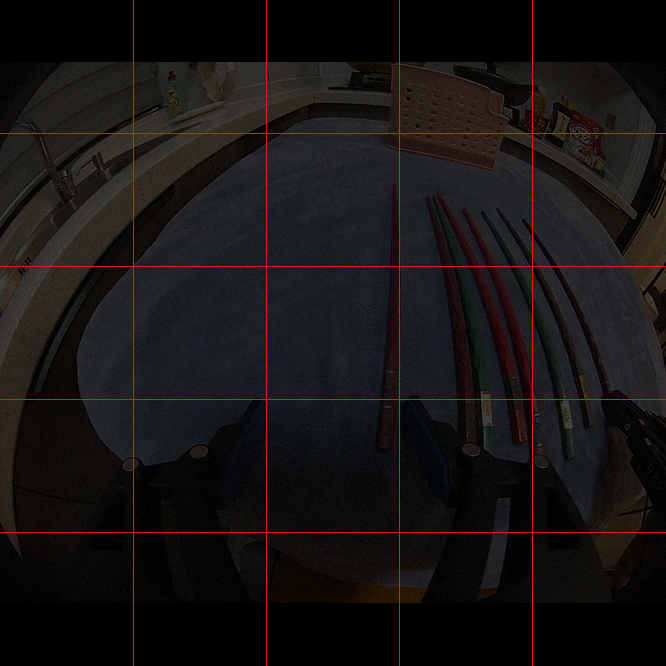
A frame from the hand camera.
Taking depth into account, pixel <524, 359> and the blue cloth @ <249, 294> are 0.18 metres apart.
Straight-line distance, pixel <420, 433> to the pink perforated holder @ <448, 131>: 0.39 metres.
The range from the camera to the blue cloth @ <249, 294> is 0.16 metres.
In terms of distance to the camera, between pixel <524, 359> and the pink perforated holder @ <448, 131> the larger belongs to the pink perforated holder @ <448, 131>.
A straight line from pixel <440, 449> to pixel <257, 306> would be 0.13 metres long.
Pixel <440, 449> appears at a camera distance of 0.07 metres.
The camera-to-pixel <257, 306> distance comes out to 0.15 metres.
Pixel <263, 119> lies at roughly 0.36 metres from the camera.
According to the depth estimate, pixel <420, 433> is 0.09 metres from the camera.
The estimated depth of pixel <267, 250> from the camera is 0.18 metres.
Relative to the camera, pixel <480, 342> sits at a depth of 0.13 metres.
